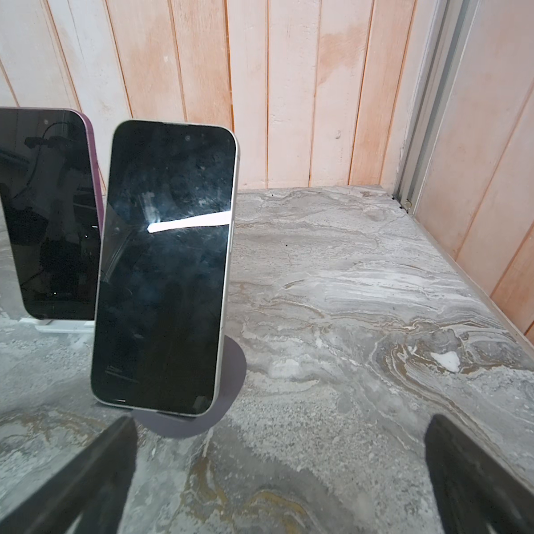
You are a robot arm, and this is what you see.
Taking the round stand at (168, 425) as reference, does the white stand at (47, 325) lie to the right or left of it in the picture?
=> left
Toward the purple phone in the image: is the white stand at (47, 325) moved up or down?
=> up
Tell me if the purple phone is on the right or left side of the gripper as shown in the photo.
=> left
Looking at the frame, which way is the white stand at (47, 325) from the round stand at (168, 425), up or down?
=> up
